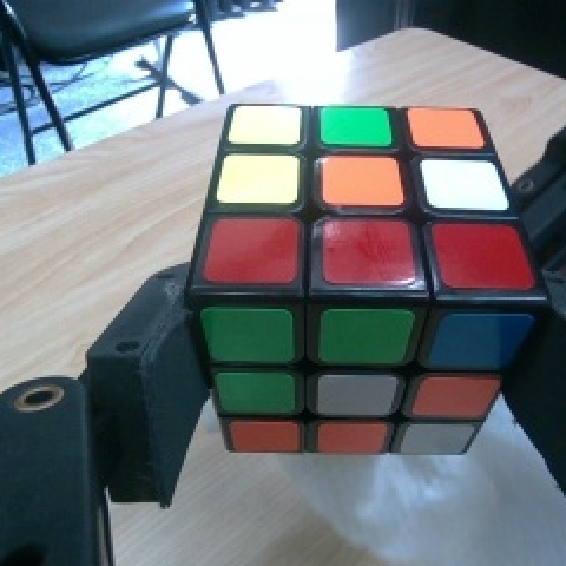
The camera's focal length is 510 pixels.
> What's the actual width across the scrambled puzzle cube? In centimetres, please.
I'd estimate 5cm.
